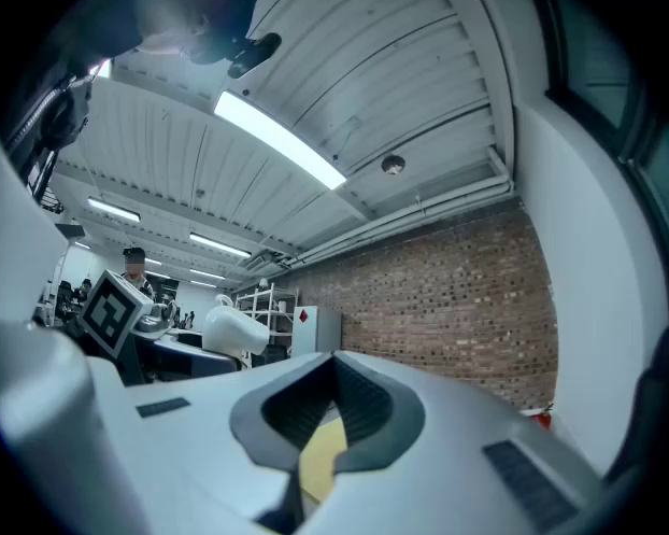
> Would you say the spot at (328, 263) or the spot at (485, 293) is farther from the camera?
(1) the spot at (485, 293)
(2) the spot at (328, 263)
2
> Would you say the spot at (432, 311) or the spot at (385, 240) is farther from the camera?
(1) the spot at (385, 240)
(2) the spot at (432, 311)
1
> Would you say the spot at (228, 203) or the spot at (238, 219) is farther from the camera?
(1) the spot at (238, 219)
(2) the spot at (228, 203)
1
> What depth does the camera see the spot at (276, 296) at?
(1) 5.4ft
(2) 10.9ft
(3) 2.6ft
2
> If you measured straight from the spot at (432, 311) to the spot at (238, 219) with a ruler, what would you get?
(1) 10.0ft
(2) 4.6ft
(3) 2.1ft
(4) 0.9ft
1
